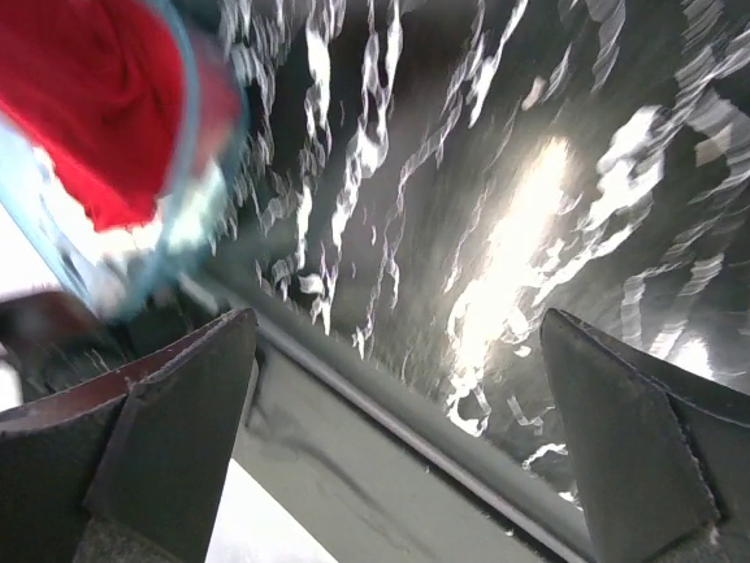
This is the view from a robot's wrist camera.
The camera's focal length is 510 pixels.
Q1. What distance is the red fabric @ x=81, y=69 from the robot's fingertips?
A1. Roughly 32.3 cm.

